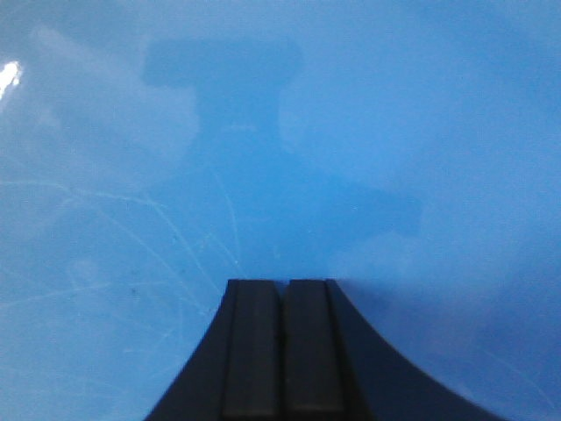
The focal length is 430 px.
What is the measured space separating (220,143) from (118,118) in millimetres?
27

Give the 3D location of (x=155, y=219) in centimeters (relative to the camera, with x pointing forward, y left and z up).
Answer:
(11.6, 3.3, -0.6)

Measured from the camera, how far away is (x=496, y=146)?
11.1 centimetres

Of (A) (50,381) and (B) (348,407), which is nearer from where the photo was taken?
(B) (348,407)

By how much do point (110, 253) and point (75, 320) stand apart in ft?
0.072

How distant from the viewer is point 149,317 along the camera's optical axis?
4.77 inches

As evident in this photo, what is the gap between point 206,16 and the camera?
4.22 inches

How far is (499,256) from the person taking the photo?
11.6 centimetres

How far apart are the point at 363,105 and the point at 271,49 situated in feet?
0.088

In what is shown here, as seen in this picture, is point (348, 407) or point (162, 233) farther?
point (162, 233)

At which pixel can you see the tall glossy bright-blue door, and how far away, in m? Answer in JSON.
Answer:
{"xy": [351, 132], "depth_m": 0.111}

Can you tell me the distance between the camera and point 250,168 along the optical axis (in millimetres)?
113

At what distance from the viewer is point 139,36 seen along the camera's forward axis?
109 millimetres

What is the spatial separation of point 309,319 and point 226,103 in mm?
57

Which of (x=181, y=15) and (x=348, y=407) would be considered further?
(x=181, y=15)

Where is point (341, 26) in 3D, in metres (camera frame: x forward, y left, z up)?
(0.107, -0.015, 0.042)

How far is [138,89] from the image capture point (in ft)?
0.365

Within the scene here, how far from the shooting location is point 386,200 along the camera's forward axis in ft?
0.373
